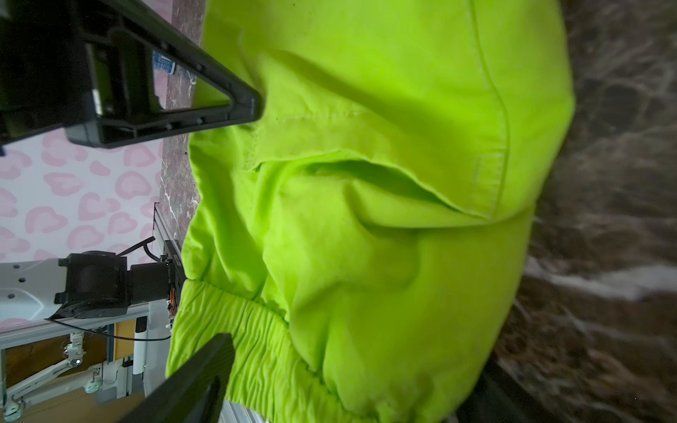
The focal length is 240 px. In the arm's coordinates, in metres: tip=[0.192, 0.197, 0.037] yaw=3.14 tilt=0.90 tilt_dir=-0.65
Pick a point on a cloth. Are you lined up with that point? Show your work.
Cloth: at (358, 237)
Where the gripper would land if it went straight down: (382, 323)
Offset right in the picture ≈ 0.014 m, ignoring height (the point only appears left of the landing spot because of the viewpoint)
Offset up in the picture ≈ 0.042 m
Picture right, in the arm's axes = (cos(yaw), sin(yaw)) = (cos(3.14), sin(3.14)) = (-1.000, 0.002)
Picture up, in the arm's axes = (-sin(yaw), cos(yaw)) = (-0.002, -1.000)
Move = offset right × picture right + offset up × picture up = 0.014 × (-1.000, 0.002) + 0.042 × (-0.002, -1.000) = (-0.014, -0.042) m
Goal = tip + move = (0.192, 0.197) + (-0.014, -0.042) = (0.178, 0.155) m
Distance to move = √((-0.014)² + (-0.042)²) = 0.044 m
Lined up (within 0.02 m)? 0.044 ≥ 0.02, so no
